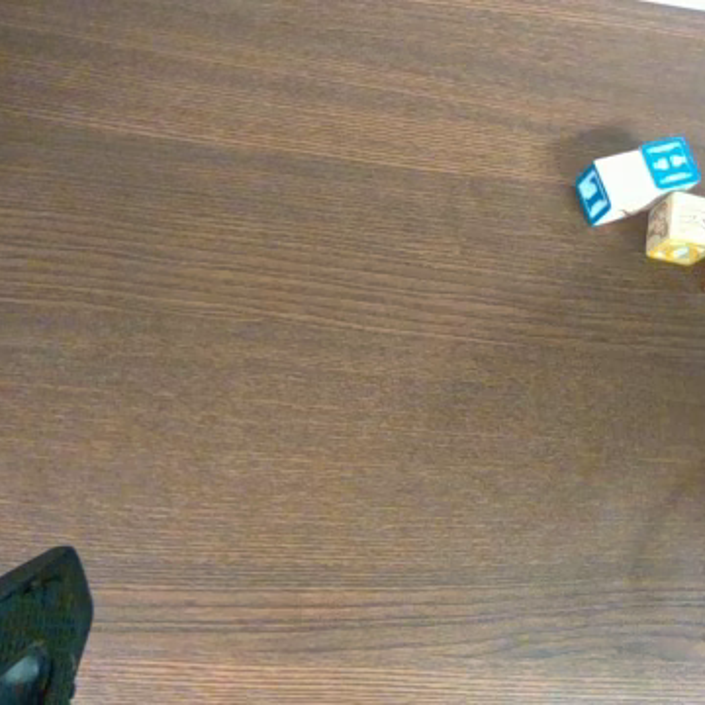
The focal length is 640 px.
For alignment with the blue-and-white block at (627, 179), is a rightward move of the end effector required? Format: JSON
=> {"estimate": true}
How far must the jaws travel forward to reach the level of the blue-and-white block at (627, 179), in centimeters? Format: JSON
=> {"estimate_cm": 30.8}
